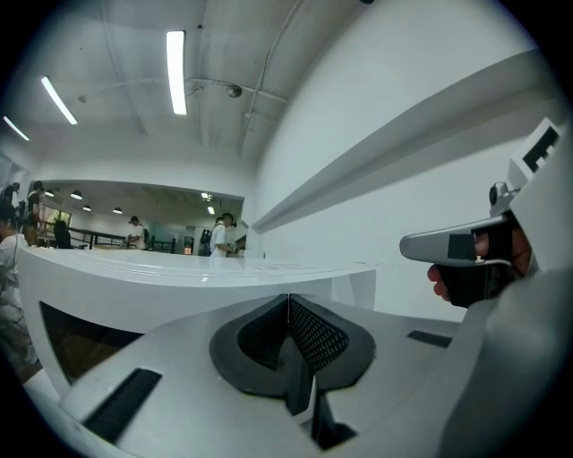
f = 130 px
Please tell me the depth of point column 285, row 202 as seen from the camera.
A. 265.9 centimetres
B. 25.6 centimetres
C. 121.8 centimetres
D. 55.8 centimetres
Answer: C
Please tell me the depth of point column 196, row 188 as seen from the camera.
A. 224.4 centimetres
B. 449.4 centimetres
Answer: A
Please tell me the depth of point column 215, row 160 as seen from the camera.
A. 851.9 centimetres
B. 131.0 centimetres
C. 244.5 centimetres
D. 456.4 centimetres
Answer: C
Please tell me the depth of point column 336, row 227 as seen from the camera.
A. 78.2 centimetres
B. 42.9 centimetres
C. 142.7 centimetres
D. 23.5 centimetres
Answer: A
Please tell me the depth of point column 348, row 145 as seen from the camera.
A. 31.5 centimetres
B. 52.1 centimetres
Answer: B
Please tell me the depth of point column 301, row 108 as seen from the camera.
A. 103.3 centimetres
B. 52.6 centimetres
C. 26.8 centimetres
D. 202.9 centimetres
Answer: A
